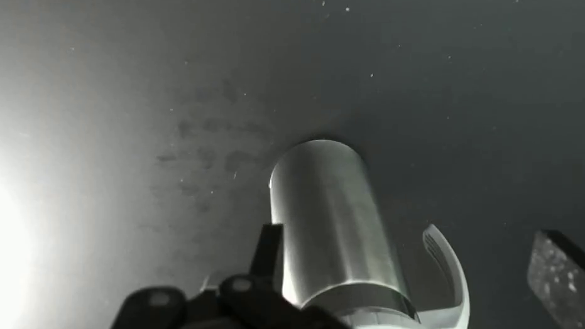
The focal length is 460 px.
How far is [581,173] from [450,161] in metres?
0.149

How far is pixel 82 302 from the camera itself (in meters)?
0.502

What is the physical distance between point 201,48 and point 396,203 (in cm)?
24.1

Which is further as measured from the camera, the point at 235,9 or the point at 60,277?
the point at 60,277

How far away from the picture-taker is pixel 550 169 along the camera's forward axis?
1.525 feet

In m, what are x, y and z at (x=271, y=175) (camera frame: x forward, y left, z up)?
(0.447, 0.020, -0.011)

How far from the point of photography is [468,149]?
1.471ft

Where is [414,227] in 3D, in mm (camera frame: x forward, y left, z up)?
(486, -132, -68)

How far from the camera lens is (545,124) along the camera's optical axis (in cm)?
44.0

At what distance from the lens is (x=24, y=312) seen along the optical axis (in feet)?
1.648

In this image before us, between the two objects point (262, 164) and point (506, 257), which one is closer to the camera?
point (262, 164)

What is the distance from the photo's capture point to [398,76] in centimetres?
41.1

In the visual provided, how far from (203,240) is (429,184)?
0.238 m

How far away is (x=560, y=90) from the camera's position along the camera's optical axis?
426mm

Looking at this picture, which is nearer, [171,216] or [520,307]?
[171,216]

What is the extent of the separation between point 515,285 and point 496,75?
0.271 m

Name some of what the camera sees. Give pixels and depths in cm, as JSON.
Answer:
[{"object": "lid", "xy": [388, 326], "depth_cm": 22.5}, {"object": "flask", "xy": [330, 213], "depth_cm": 32.4}]

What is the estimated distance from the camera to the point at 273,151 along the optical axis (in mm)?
435
